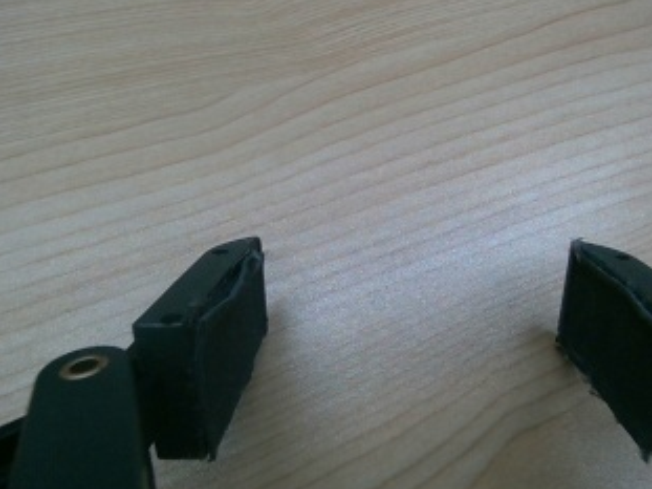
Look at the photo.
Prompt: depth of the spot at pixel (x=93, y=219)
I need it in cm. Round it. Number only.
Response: 13

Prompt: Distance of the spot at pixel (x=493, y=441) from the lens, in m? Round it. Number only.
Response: 0.10

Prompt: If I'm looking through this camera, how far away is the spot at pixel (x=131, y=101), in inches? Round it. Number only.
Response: 6

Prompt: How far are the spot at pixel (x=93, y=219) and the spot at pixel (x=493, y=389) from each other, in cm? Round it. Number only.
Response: 12

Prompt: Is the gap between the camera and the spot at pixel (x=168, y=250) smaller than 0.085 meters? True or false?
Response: False

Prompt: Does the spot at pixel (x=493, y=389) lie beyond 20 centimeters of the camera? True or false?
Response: False

